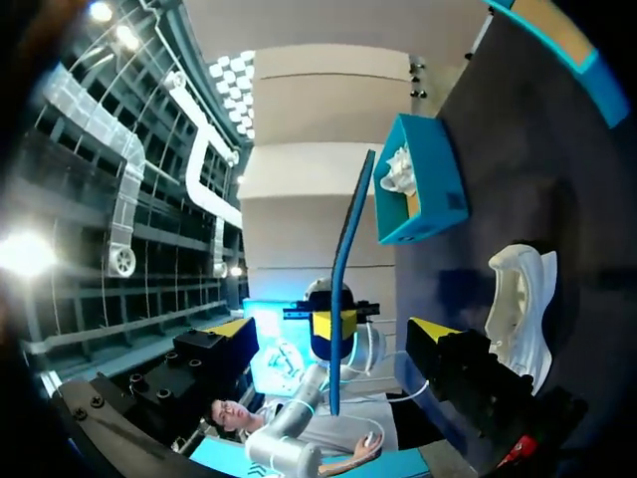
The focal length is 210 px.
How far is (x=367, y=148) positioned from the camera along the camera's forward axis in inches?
81.71

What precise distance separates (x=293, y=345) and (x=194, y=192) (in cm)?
393.2

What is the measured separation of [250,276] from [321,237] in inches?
33.02

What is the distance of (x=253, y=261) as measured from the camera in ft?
6.52

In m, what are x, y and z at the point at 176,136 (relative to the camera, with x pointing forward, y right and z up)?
(3.455, -3.695, 2.567)

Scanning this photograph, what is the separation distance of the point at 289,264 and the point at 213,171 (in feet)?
15.45

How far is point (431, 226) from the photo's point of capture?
1.672 ft

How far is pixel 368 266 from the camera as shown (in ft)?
6.77

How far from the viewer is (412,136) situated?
17.69 inches

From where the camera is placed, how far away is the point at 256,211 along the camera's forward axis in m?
1.78

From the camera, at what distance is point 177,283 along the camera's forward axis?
171.61 inches

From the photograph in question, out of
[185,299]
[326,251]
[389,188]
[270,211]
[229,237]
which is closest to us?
[389,188]

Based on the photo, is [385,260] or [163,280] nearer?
[385,260]

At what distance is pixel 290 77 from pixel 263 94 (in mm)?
343

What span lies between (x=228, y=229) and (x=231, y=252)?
2.350 ft

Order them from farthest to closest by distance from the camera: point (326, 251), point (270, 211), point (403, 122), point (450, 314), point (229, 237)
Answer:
1. point (229, 237)
2. point (326, 251)
3. point (270, 211)
4. point (450, 314)
5. point (403, 122)

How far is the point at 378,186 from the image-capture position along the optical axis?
80.4 centimetres

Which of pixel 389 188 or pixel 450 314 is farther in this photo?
pixel 389 188

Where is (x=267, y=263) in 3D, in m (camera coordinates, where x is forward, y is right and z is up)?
(2.005, -0.644, -0.181)

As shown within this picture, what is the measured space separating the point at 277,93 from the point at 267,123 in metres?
0.37

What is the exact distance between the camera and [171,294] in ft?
13.64

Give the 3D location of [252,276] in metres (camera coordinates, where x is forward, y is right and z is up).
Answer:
(2.011, -0.814, -0.317)

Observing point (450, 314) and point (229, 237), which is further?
point (229, 237)
